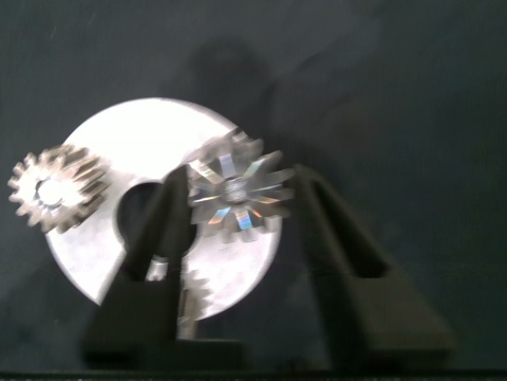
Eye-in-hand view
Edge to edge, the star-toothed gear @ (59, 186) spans 0.047 m.
